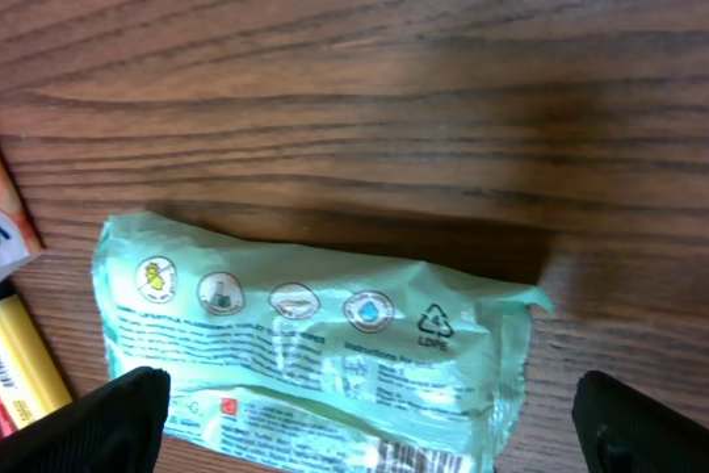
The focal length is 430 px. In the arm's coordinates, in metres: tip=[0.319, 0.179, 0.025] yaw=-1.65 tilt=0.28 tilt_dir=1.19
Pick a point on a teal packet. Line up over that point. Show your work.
Teal packet: pixel (340, 355)
Spot straight below the gripper: (385, 358)
Offset right in the picture ≈ -0.012 m
Offset up in the picture ≈ -0.001 m
Picture right, in the arm's axes = (cos(yaw), sin(yaw)) = (cos(-1.65), sin(-1.65)) = (-0.079, -0.997)
Picture up, in the arm's axes = (-sin(yaw), cos(yaw)) = (0.997, -0.079)
Move = offset right × picture right + offset up × picture up = -0.012 × (-0.079, -0.997) + (-0.001) × (0.997, -0.079) = (0.000, 0.012) m
Goal = tip + move = (0.319, 0.179) + (0.000, 0.012) = (0.319, 0.191) m
Distance to move = √(0.000² + 0.012²) = 0.012 m
Lined up to begin with (within 0.02 m)? 0.012 < 0.02, so yes
